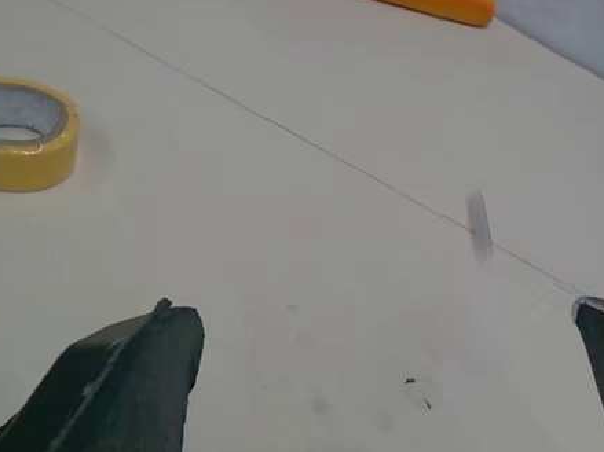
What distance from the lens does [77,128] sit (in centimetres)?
22.2

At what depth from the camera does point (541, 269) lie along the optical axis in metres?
0.28

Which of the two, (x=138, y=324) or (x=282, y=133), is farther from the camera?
(x=282, y=133)

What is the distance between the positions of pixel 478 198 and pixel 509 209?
2.2 centimetres

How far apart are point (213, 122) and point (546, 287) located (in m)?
0.19

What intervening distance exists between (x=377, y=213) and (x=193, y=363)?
0.19 metres

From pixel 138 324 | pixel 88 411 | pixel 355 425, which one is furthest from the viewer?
pixel 355 425

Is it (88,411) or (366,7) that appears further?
(366,7)

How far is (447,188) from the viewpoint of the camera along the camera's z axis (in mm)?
310

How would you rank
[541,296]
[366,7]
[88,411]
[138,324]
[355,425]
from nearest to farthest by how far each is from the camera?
[88,411] → [138,324] → [355,425] → [541,296] → [366,7]

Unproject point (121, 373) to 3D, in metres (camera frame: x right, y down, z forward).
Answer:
(-0.022, 0.018, 0.069)

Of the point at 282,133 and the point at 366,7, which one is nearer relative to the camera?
the point at 282,133

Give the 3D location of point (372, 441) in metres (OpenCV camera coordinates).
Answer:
(0.023, 0.073, 0.176)

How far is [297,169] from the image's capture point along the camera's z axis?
276 mm

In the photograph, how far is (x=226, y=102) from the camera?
11.70 inches

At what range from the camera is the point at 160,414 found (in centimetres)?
7.9

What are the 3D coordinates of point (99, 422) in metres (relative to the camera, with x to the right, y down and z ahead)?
(-0.023, 0.022, 0.062)

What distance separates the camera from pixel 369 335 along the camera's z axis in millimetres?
210

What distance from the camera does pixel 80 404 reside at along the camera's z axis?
0.204ft

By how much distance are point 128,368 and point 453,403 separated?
0.16m

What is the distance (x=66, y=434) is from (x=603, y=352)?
81mm

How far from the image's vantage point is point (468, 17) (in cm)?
54.9
